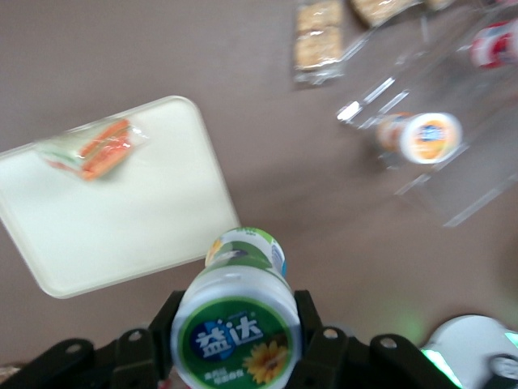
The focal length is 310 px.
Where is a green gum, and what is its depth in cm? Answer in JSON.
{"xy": [236, 324], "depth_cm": 12.1}
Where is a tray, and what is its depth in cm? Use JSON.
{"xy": [121, 235], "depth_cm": 54.2}
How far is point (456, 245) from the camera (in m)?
0.554
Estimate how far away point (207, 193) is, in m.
0.523
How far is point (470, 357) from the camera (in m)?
0.523
